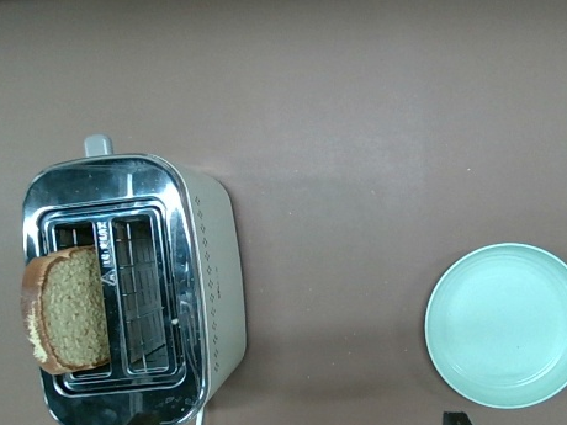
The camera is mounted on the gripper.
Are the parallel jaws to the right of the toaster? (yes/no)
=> yes
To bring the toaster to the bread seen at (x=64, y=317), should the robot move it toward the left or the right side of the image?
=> left
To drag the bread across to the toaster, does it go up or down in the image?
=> up
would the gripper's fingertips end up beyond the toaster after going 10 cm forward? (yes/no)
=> no
